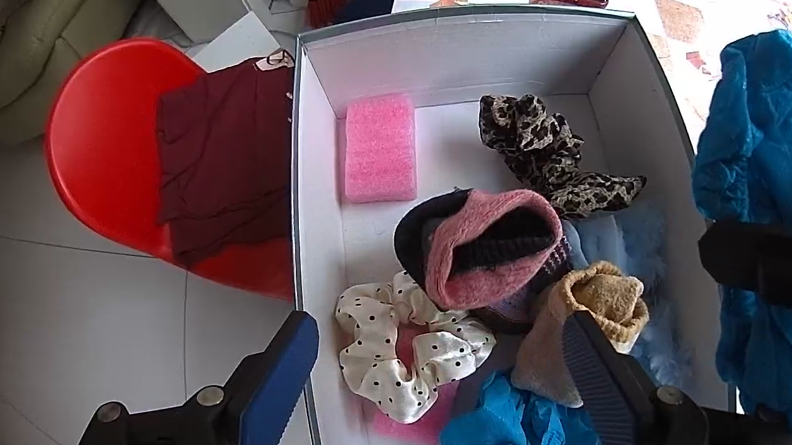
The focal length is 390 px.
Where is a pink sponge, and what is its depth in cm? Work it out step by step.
Pixel: (381, 149)
Edge pixels: (340, 150), (415, 147)
Size in pixels = sqrt((415 - 340)**2 + (150 - 147)**2) = 75 px
Actual size ~ 5.1 cm
Distance from the camera = focal length * actual size / size in pixels = 390 * 5.1 / 75 = 26.5 cm
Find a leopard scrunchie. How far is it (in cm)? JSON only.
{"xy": [544, 155], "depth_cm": 22.6}
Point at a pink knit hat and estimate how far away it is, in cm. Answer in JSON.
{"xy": [487, 246], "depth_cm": 16.0}
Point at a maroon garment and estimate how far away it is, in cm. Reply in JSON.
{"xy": [222, 158], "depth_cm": 53.2}
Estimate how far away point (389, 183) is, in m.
0.25
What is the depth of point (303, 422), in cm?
77.2
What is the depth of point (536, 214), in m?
0.17
